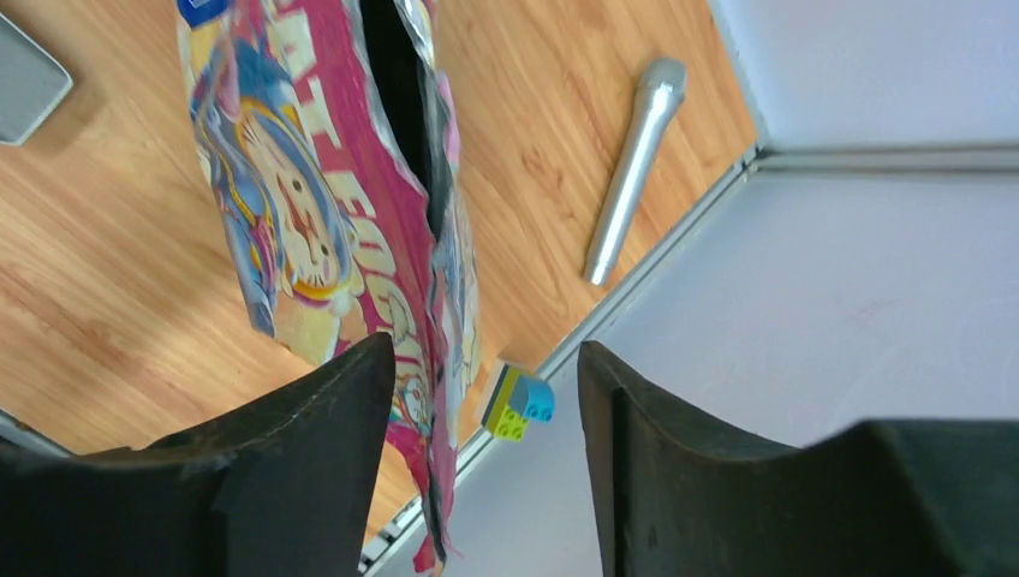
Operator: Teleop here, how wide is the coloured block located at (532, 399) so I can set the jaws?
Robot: 4.0 cm
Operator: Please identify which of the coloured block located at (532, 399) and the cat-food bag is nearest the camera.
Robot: the cat-food bag
